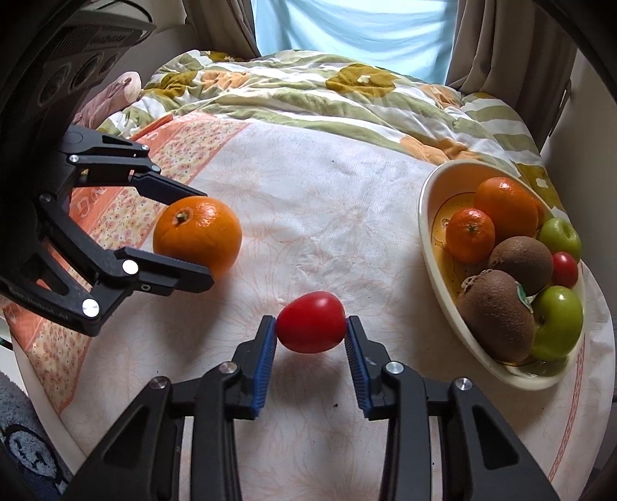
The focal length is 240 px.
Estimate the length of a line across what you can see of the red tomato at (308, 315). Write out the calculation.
Physical size: about 2.8 cm
Edges: (305, 294), (315, 352)
Size in the image = sqrt((315 - 305)^2 + (352 - 294)^2) = 59 px
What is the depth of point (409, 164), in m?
0.208
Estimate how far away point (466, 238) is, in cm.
12.8
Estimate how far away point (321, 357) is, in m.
0.130
